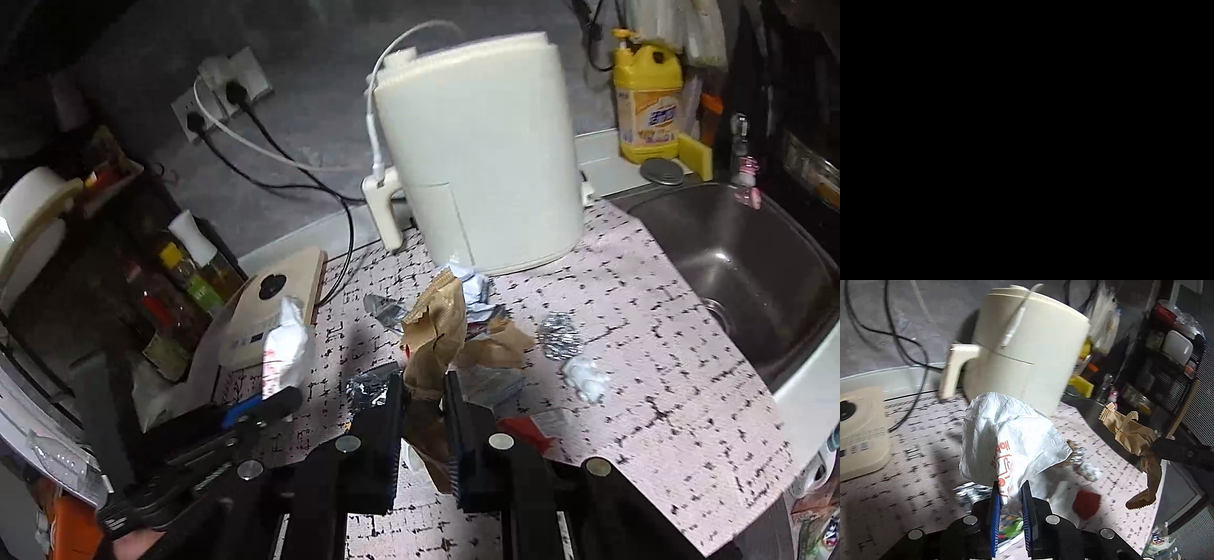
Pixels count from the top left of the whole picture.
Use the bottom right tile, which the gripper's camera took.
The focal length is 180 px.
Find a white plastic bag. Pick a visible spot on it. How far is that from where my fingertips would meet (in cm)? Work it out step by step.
Where the fingertips would meet: pixel (1009, 487), depth: about 13.1 cm
White plastic bag: pixel (1009, 441), depth: about 11.3 cm
Ahead = object depth - fingertip depth = 11.3 - 13.1 = -1.8 cm
Right of the fingertips: about 0.0 cm
Down from the fingertips: about -3.5 cm
Distance = sqrt(ahead^2 + right^2 + down^2) = sqrt((-1.8)^2 + 0.0^2 + (-3.5)^2) = 3.9 cm
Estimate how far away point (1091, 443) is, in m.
0.39
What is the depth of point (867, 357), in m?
0.26
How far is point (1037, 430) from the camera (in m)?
0.12
